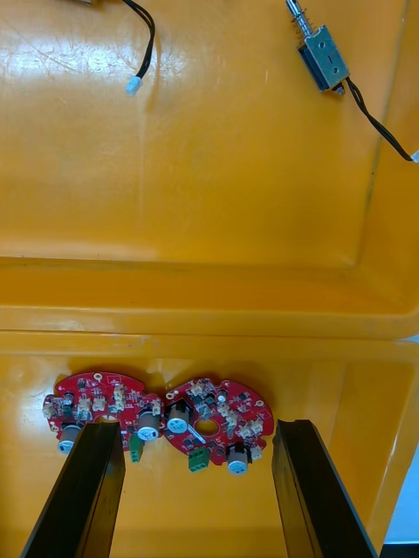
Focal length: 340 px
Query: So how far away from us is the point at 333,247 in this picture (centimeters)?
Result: Roughly 24.0 centimeters.
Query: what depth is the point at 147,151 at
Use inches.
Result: The depth is 8.4 inches.
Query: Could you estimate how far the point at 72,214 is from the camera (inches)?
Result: 8.8 inches, roughly.
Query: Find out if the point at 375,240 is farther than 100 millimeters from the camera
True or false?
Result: true
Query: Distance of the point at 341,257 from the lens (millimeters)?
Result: The camera is 242 millimeters from the point at 341,257.
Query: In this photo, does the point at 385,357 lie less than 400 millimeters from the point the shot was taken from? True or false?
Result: true
